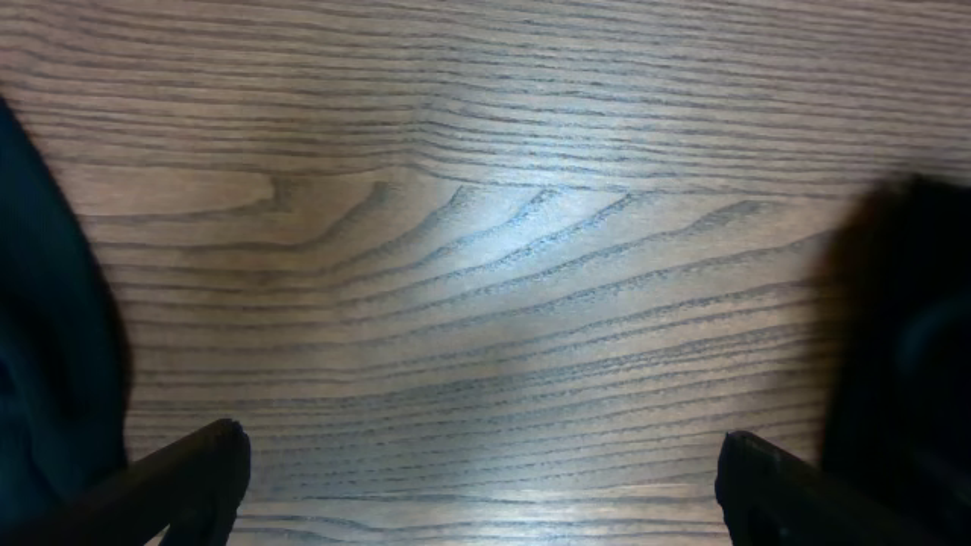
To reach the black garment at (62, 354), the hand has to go left.
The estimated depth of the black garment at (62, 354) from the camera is 15.3 cm.
